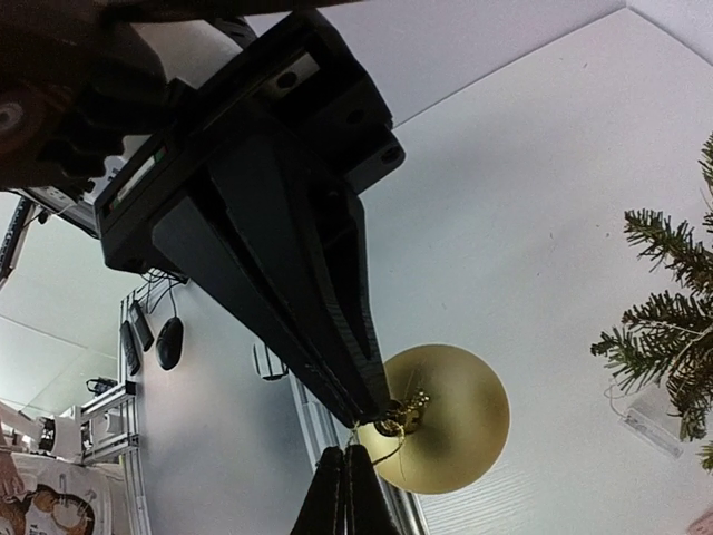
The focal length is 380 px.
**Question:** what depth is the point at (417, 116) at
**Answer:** Approx. 62.3 cm

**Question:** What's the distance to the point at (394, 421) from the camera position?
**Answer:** Approx. 11.7 cm

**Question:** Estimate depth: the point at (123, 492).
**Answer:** Approx. 74.0 cm

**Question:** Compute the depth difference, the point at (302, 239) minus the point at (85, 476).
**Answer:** Approx. -59.4 cm

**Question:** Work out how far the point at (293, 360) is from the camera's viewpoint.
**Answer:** Approx. 9.4 cm

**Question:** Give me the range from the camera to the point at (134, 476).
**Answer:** Approx. 61.8 cm

